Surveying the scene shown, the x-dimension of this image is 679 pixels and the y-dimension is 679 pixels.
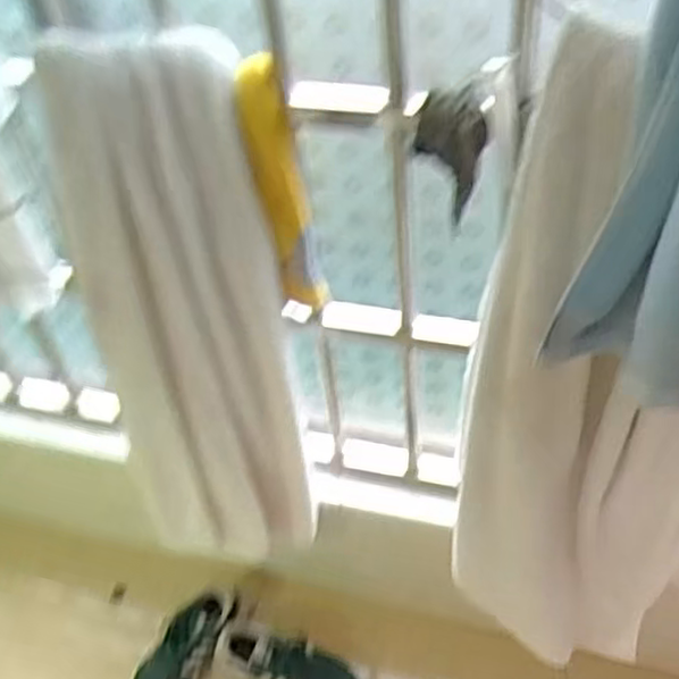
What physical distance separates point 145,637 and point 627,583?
1.540m

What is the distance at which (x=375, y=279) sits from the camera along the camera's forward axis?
111.4 centimetres

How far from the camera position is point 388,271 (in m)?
1.100

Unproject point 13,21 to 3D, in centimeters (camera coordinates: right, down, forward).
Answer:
(-35.8, -34.9, 89.8)

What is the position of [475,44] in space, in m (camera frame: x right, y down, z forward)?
(0.138, -0.300, 0.816)

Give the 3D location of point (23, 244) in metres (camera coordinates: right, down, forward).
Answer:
(-0.356, -0.106, 0.914)

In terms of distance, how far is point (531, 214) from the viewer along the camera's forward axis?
69.7 centimetres

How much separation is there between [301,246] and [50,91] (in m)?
0.313

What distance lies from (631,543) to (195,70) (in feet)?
2.374

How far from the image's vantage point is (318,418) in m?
1.334

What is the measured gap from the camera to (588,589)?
992 mm

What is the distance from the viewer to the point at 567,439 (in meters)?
0.861

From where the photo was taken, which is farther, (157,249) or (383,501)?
(383,501)

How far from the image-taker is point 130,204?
83.7 centimetres

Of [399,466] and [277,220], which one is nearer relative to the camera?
[277,220]

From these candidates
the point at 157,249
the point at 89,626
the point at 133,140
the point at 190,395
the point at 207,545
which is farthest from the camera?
the point at 89,626

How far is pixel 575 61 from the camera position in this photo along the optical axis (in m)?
0.600

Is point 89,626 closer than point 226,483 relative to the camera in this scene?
No

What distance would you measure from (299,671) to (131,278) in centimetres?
74.7

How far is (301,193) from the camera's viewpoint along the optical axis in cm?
88.9

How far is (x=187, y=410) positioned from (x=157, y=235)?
0.259 m

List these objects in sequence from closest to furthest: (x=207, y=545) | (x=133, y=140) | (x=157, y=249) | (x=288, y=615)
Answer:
(x=133, y=140), (x=157, y=249), (x=207, y=545), (x=288, y=615)

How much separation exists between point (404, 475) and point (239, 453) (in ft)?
0.901
